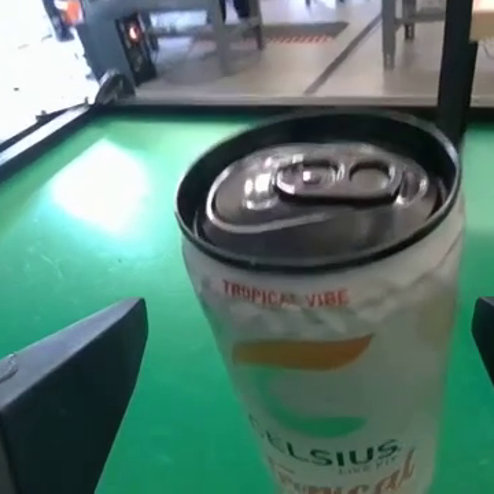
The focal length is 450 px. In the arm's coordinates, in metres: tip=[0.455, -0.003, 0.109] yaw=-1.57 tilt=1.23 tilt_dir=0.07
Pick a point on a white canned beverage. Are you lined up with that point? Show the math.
White canned beverage: at (323, 316)
Where the gripper would land, going straight down: (324, 322)
Error right in the image ≈ 0.002 m
Error up in the image ≈ -0.018 m
Image right, in the arm's axes = (cos(yaw), sin(yaw)) = (cos(-1.57), sin(-1.57)) = (0.001, -1.000)
Image up, in the arm's axes = (-sin(yaw), cos(yaw)) = (1.000, 0.001)
Move = error right × image right + error up × image up = 0.002 × (0.001, -1.000) + (-0.018) × (1.000, 0.001) = (-0.018, -0.002) m
Goal = tip + move = (0.455, -0.003) + (-0.018, -0.002) = (0.437, -0.005) m
Length of the move = √((-0.018)² + (-0.002)²) = 0.018 m
Lined up (within 0.02 m)? 0.018 < 0.02, so yes
